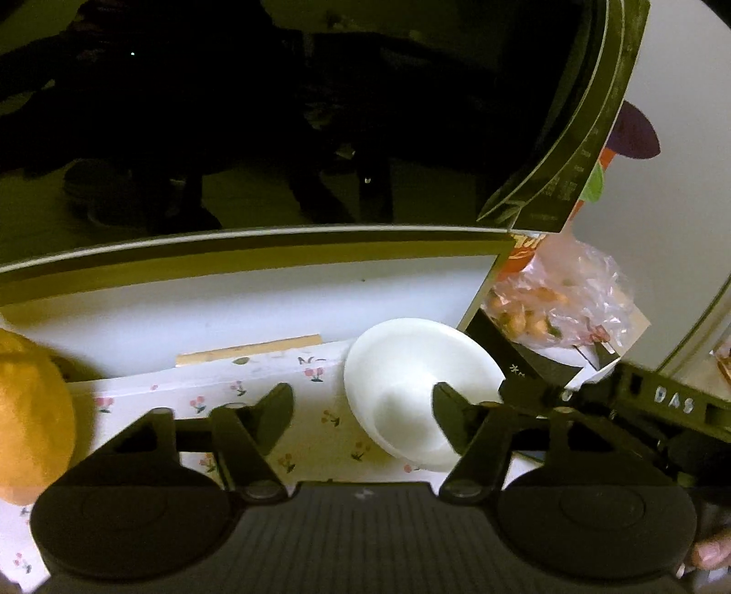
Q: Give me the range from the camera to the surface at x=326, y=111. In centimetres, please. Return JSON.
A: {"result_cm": 10.7}
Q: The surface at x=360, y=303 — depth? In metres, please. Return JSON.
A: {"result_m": 0.266}
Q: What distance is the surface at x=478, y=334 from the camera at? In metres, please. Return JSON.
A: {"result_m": 0.500}
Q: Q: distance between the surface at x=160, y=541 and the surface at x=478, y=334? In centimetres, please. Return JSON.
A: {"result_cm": 50.8}
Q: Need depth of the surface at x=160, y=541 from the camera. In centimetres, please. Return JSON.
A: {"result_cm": 3.9}
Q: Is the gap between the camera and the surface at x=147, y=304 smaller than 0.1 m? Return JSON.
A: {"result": false}
